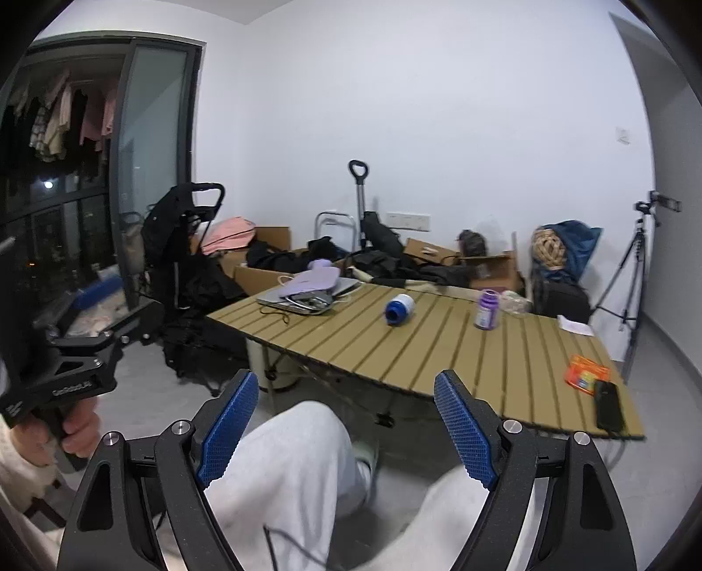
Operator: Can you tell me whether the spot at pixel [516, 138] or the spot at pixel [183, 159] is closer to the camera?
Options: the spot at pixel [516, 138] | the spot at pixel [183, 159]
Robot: the spot at pixel [516, 138]
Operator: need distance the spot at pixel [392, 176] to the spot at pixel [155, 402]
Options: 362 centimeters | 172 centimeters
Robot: 172 centimeters
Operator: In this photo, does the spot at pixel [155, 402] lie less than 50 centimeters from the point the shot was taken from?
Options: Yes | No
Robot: No
